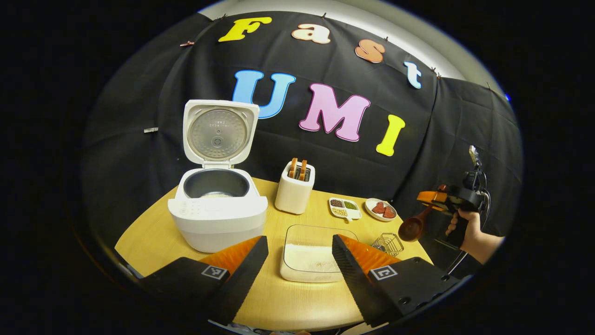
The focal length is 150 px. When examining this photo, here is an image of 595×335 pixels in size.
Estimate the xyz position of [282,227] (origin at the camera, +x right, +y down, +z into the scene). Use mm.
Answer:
(-54, 229, 487)

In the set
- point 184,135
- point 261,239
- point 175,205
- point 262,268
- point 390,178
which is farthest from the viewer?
point 390,178

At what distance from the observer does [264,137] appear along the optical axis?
756 mm

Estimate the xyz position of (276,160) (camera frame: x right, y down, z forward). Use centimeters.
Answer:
(-11.7, -5.8, 81.0)

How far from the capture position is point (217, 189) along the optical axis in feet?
1.535

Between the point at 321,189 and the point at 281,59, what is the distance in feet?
2.943

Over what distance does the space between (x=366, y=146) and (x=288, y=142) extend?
17.95 inches

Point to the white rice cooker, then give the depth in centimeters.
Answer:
(216, 211), 24.2 centimeters

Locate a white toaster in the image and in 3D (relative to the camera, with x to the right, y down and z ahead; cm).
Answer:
[295, 188], at (-0.9, 7.4, 51.6)

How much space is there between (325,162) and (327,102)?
37.8 centimetres

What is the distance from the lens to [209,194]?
44.9 cm

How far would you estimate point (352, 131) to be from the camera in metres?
0.767

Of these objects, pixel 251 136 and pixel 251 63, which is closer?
pixel 251 136

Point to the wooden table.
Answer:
[153, 237]

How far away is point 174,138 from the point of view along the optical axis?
661 mm

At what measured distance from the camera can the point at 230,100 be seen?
2.153 feet

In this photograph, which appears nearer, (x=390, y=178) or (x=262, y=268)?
(x=262, y=268)

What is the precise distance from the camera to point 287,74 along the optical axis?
624 mm

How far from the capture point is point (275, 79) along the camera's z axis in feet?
2.076

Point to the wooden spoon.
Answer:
[413, 228]

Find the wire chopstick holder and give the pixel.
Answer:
[388,243]

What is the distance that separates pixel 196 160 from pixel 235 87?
51.5 cm
